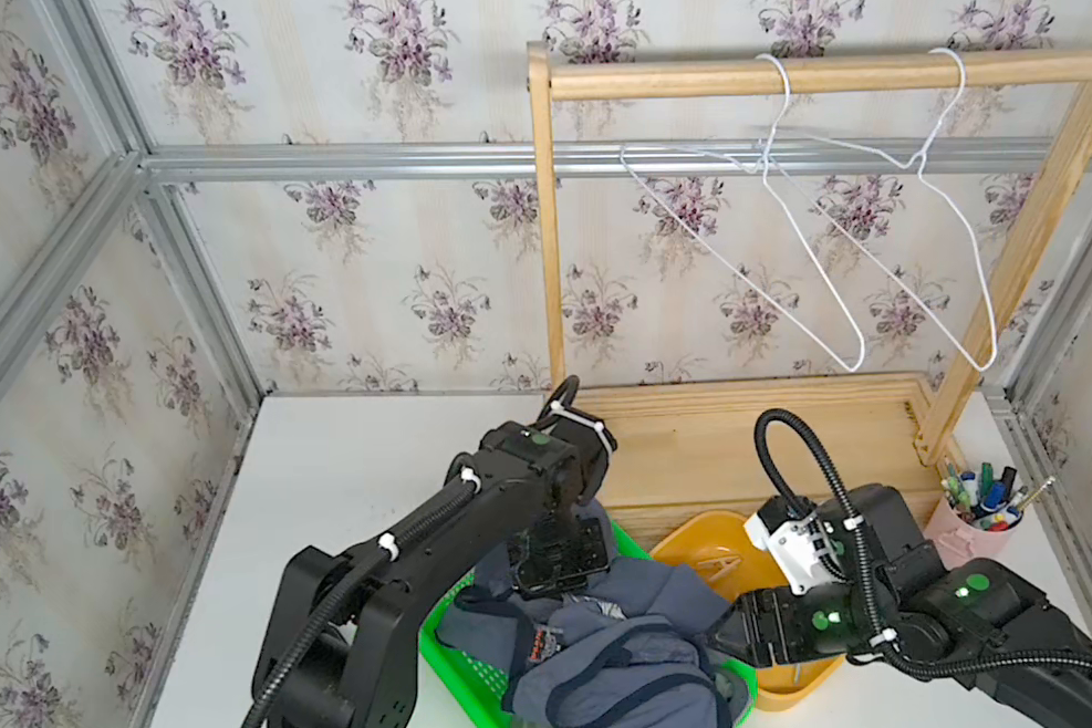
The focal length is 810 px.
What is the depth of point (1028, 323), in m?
1.196
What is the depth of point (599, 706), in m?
0.791
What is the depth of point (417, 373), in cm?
124.1
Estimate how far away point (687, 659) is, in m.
0.815
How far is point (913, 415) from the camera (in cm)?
120.5
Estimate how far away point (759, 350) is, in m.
1.238
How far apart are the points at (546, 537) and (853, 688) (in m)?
0.412
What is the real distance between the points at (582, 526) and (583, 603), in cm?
8.1
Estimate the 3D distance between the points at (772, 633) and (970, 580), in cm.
17.3
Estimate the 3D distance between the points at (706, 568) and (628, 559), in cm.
13.7
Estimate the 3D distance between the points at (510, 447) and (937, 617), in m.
0.359
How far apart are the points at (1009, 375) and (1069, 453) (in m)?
0.155
